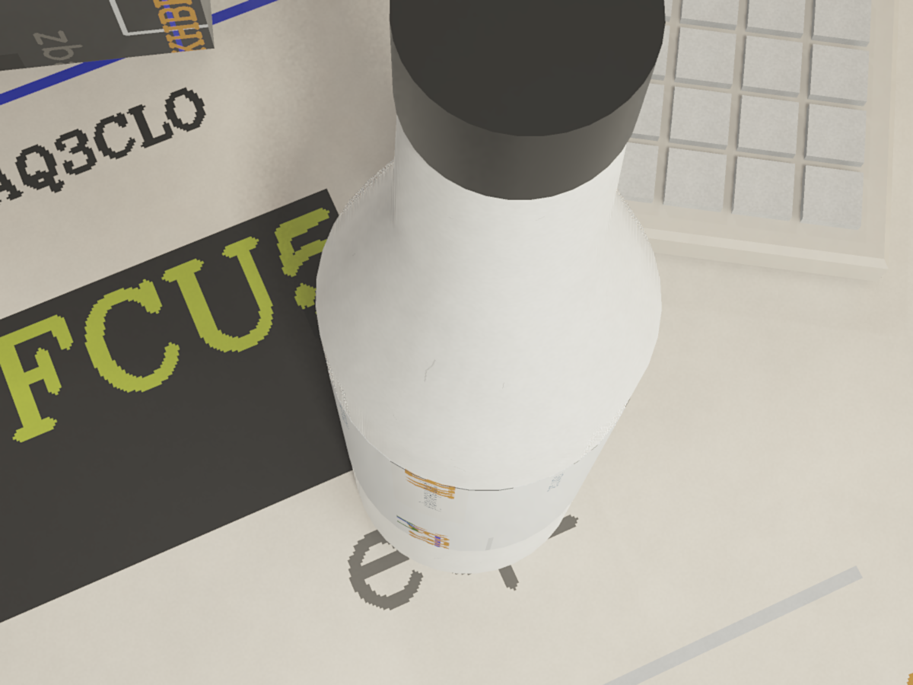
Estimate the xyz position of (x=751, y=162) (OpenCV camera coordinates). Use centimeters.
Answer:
(8.2, -5.0, 37.8)

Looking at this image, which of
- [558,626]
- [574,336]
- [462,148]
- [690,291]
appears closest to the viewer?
[462,148]

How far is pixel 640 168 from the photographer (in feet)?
1.236

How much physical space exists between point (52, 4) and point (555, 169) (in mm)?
259

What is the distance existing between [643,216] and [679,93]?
0.124 feet

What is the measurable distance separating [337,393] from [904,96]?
0.761 ft

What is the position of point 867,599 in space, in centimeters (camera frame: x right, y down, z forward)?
(10.8, 6.8, 36.0)

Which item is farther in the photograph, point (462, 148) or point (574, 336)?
point (574, 336)

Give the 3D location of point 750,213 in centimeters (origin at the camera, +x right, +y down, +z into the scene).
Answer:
(8.1, -3.5, 37.5)

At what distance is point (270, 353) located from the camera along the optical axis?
1.235 ft

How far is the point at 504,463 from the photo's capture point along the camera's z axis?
22.8 cm

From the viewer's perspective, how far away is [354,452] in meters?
0.289

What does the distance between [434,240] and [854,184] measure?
0.228m

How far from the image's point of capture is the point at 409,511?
29.2 centimetres

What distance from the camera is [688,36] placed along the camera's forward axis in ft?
1.277

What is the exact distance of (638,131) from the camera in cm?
38.0

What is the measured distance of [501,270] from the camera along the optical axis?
0.596ft

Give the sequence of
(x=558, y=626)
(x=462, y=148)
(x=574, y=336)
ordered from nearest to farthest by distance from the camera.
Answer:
(x=462, y=148) < (x=574, y=336) < (x=558, y=626)

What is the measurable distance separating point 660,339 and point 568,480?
0.120 meters

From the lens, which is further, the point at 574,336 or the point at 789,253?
the point at 789,253

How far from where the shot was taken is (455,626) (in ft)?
1.167

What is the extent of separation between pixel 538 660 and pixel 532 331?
0.175 metres
